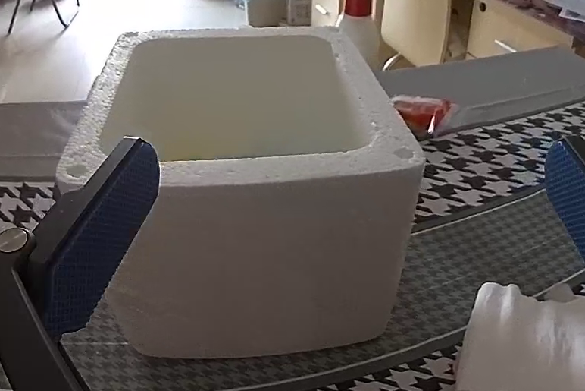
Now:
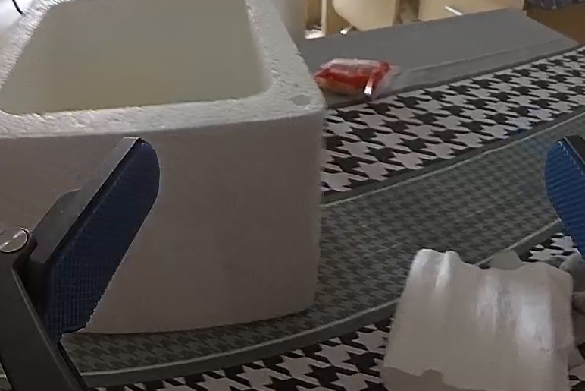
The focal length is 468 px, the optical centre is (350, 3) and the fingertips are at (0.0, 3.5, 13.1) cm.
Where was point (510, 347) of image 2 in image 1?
[566, 373]
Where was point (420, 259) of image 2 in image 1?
[484, 292]
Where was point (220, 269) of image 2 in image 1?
[307, 302]
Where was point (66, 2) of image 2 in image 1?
[150, 40]
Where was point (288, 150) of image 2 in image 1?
[388, 200]
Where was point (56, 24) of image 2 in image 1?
[143, 64]
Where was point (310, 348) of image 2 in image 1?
[380, 373]
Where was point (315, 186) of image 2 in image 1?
[407, 229]
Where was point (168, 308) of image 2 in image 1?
[250, 336]
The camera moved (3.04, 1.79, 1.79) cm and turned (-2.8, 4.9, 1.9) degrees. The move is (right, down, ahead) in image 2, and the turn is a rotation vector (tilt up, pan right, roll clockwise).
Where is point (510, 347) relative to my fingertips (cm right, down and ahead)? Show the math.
Same point in image 1: (566, 373)
Lens distortion: too large to triangulate
Estimated depth ≈ 18.7 cm
Right of the camera ≈ 8.5 cm
Down from the camera ≈ 18.2 cm
Offset = (right, down, depth) - fingertips = (8.5, 18.2, 18.7) - (0.0, 3.5, 13.1) = (8.5, 14.7, 5.6) cm
If I closed now, would that point be between the fingertips? no
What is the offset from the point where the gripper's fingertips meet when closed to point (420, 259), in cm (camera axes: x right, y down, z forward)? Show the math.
Same point in image 1: (484, 292)
Lens distortion: too large to triangulate
Estimated depth ≈ 26.9 cm
Right of the camera ≈ 4.5 cm
Down from the camera ≈ 16.6 cm
Offset = (right, down, depth) - fingertips = (4.5, 16.6, 26.9) - (0.0, 3.5, 13.1) = (4.5, 13.1, 13.8) cm
If I closed now, would that point be between the fingertips? no
